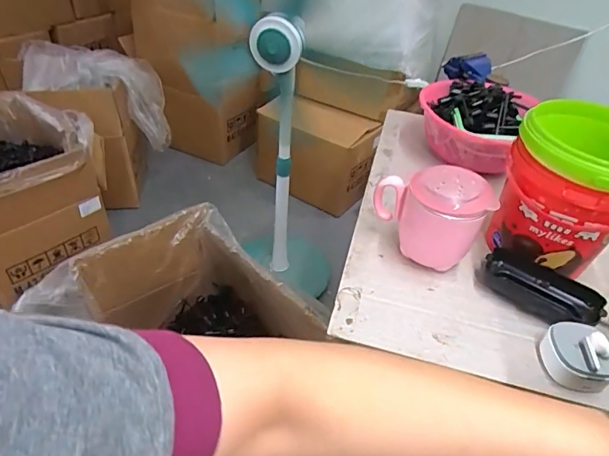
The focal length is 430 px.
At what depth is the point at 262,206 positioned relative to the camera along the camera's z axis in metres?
1.71

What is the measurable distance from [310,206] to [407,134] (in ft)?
3.08

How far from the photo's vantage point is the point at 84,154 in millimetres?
1085

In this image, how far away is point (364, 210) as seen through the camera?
525mm

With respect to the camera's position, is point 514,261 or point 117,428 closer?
point 117,428

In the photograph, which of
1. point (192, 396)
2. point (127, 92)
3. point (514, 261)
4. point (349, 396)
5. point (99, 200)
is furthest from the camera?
point (127, 92)

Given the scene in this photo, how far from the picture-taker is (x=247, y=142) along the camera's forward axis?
1909mm

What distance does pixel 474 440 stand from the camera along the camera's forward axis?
225 mm

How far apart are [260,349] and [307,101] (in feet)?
4.50

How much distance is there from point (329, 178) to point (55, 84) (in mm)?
1024

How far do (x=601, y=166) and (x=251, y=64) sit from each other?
0.83m

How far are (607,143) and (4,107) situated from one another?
4.783 feet

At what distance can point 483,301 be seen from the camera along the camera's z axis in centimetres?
43.3

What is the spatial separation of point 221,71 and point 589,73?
49.98 inches

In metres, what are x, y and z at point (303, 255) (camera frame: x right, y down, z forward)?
(-0.002, 0.106, 1.683)

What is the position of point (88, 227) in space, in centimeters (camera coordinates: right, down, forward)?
(-61.0, -0.1, 122.5)

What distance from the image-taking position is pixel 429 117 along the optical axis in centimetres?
57.8

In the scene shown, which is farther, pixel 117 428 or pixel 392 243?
pixel 392 243

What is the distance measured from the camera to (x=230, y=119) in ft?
5.66

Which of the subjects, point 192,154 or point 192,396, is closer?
point 192,396

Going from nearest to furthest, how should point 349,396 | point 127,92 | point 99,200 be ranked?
1. point 349,396
2. point 99,200
3. point 127,92

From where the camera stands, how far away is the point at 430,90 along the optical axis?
0.64m

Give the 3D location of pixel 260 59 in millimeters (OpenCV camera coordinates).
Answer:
(-88, -340, 865)
